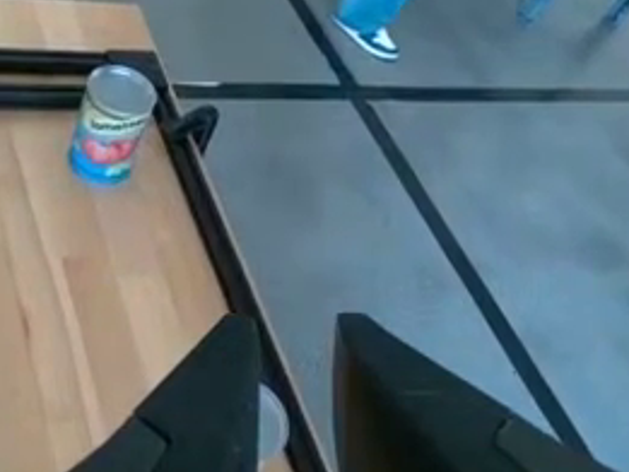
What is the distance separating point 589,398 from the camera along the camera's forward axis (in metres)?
2.169

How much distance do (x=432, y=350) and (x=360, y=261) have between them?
0.966ft

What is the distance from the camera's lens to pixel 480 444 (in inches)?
2.85

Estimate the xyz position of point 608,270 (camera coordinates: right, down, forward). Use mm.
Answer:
(895, 107, 2563)

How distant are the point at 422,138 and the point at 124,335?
79.79 inches

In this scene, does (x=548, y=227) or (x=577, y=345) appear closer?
(x=577, y=345)

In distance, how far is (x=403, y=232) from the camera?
89.35 inches

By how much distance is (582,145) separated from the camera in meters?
2.989

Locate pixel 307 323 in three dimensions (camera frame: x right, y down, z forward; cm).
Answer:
(-2.3, 21.1, 190.5)

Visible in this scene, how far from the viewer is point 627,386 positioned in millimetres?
2262

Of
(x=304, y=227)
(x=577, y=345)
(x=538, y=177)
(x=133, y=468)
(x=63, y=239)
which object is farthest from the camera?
(x=538, y=177)

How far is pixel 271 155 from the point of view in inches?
88.10

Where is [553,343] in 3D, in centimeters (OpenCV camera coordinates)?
(63.8, 29.1, 224.2)

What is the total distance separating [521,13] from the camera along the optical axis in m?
3.501

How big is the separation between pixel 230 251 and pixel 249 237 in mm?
1235

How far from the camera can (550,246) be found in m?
2.512

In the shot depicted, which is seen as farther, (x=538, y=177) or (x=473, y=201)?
(x=538, y=177)

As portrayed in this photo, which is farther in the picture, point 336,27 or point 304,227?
point 336,27

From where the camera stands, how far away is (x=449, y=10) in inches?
127.67

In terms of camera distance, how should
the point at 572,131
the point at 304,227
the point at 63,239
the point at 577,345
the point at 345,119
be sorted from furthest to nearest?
the point at 572,131
the point at 345,119
the point at 577,345
the point at 304,227
the point at 63,239

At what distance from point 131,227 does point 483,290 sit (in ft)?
5.386

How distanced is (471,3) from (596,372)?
1.754m

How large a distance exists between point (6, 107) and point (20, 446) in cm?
37.0
